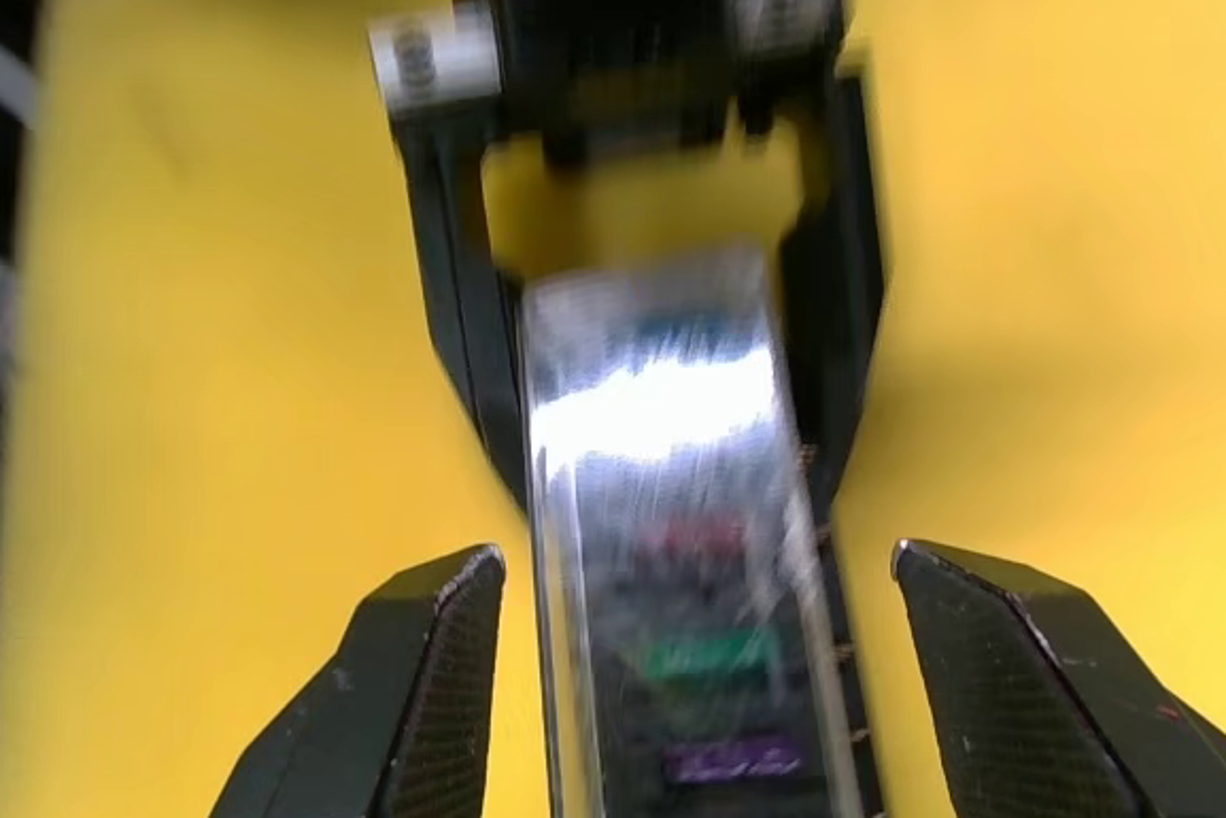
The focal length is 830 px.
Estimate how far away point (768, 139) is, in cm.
16.9
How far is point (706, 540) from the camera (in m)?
0.119
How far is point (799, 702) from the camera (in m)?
0.110
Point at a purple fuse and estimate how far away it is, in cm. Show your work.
Position in the image: (770, 757)
Opposite edges: (665, 767), (800, 754)
Size in the image = √((800 − 665)² + (767 − 754)²) = 136 px
Actual size ≈ 1.8 cm
Distance from the camera = focal length × actual size / size in the image = 830 × 1.8 / 136 = 11.0 cm
